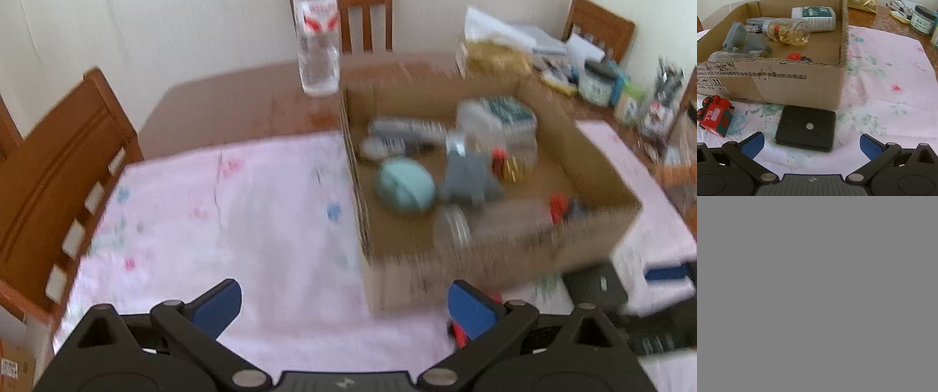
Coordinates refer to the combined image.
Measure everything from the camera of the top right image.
farther object (pixel (898, 156) | the cardboard box near (781, 82))	The cardboard box near (781, 82).
the red toy train near (715, 115) z-depth	15.4 cm.
the flat black block near (807, 127) camera distance	16.7 cm.
the grey toy near (742, 39) vs pixel (844, 162) nearer camera	Pixel (844, 162).
pixel (779, 93) depth estimate	16.5 cm.
